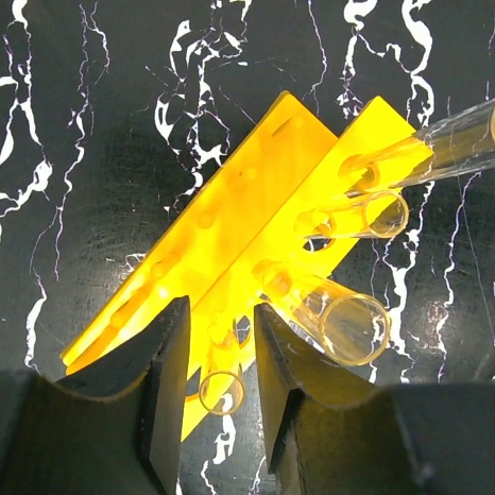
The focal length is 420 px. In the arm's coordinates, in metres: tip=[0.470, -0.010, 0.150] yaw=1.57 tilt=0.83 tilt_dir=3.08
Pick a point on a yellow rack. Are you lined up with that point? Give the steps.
Yellow rack: at (250, 244)
Going straight down, the gripper lands at: (218, 295)
Error right in the image ≈ 0.015 m
Error up in the image ≈ 0.024 m
Image right, in the arm's axes = (cos(yaw), sin(yaw)) = (cos(1.57), sin(1.57)) = (0.001, 1.000)
Image up, in the arm's axes = (-sin(yaw), cos(yaw)) = (-1.000, 0.001)
Move = error right · image right + error up · image up = 0.015 · (0.001, 1.000) + 0.024 · (-1.000, 0.001) = (-0.024, 0.015) m
New position = tip + move = (0.470, -0.010) + (-0.024, 0.015) = (0.446, 0.005) m
Length of the move = √((-0.024)² + 0.015²) = 0.028 m
Lined up (within 0.02 m)? 0.028 ≥ 0.02, so no
